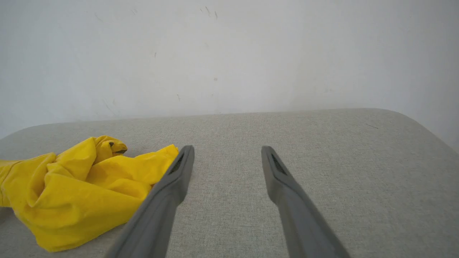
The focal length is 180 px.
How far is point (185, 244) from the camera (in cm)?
18.6
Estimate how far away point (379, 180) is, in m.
0.226
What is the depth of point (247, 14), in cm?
39.8
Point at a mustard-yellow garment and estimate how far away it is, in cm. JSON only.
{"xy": [74, 192], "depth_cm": 16.9}
